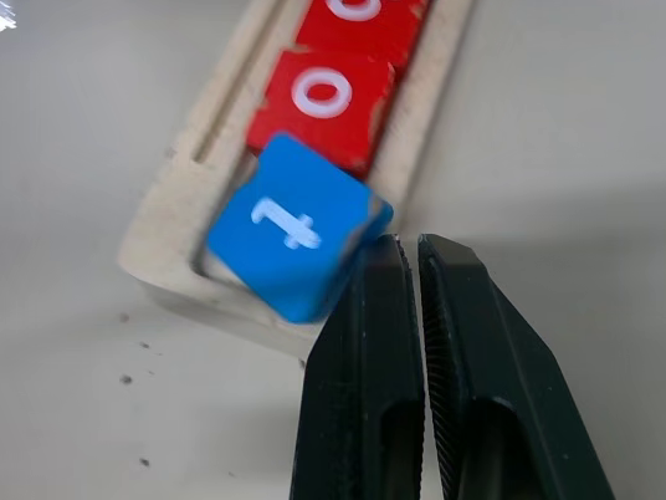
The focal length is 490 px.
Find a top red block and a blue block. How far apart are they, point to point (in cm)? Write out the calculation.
Top red block: pixel (365, 9), depth ~ 13.0 cm
Blue block: pixel (286, 233), depth ~ 10.5 cm
Offset across the image ~ 6.1 cm
Depth offset = 13.0 - 10.5 = 2.5 cm
Total distance = sqrt(offset across the image**2 + depth offset**2) = sqrt(6.1**2 + 2.5**2) = 6.6 cm
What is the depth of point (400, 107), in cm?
12.7
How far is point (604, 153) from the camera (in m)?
0.130
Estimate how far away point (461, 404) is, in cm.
6.1
